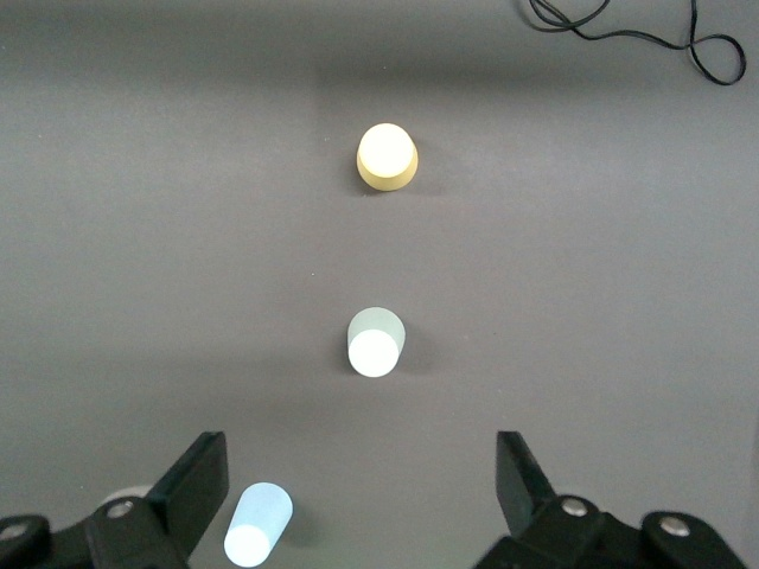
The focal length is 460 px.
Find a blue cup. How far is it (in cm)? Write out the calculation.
Position in the image: (257, 526)
Endpoints: (233, 513), (280, 536)
Size in the image = sqrt((280 - 233)^2 + (536 - 513)^2) = 52 px
Real size: about 6.7 cm
Depth = focal length * real size / size in the image = 460 * 6.7 / 52 = 59.3 cm
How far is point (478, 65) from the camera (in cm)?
55.3
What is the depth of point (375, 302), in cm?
59.6
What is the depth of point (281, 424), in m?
0.622
